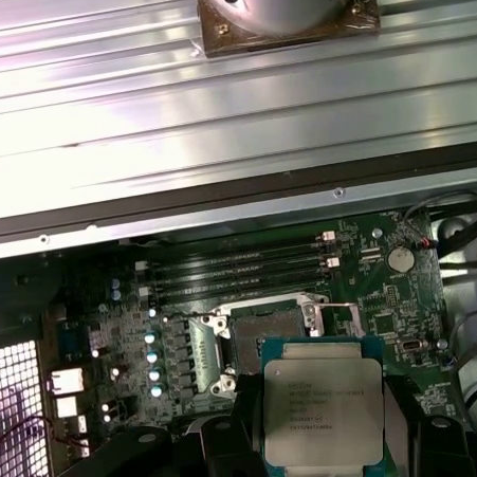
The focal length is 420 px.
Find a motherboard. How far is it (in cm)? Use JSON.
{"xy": [169, 318], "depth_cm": 33.4}
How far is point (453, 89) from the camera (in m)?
0.368
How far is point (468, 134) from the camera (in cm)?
36.2
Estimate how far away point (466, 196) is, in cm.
33.3
